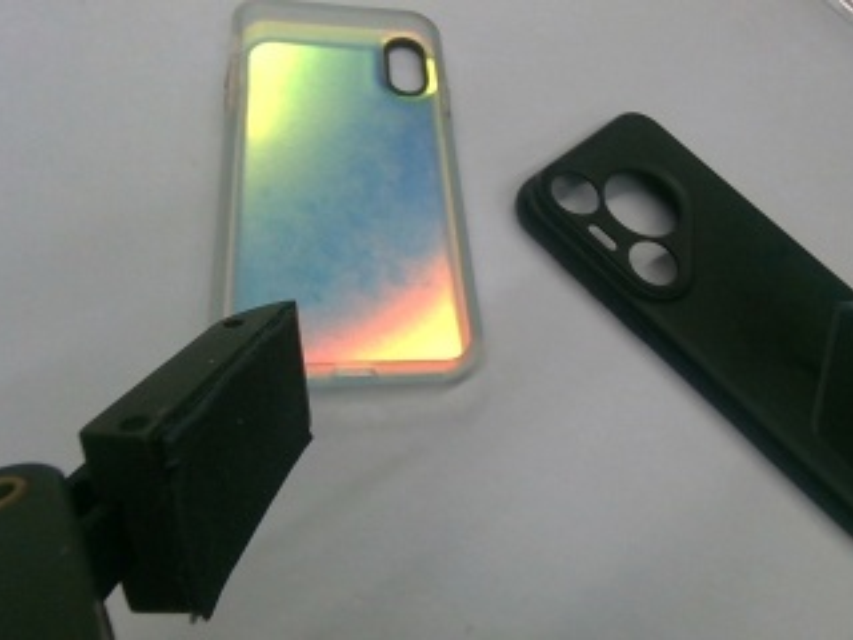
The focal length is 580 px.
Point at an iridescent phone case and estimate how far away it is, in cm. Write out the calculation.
Location: (345, 233)
Edges: (227, 193), (457, 193)
Span in pixels = 457 - 227 = 230 px
True span ≈ 7.3 cm
Depth = focal length × true span / span in pixels = 580 × 7.3 / 230 = 18.4 cm
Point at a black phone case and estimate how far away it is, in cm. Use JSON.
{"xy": [734, 324], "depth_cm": 19.2}
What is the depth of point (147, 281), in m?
0.163
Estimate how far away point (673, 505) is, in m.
0.169
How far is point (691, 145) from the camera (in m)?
0.242
